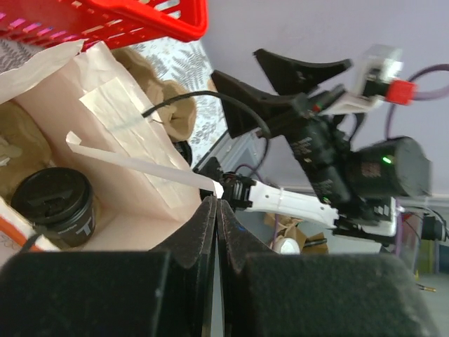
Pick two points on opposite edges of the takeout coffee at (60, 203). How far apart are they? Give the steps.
Actual size ≈ 11.1 cm
Endpoints: (31, 175), (92, 234)
Size in the image = √((92 − 31)² + (234 − 175)²) = 85 px
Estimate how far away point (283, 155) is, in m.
0.861
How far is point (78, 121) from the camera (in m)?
0.273
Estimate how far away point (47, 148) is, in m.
0.364
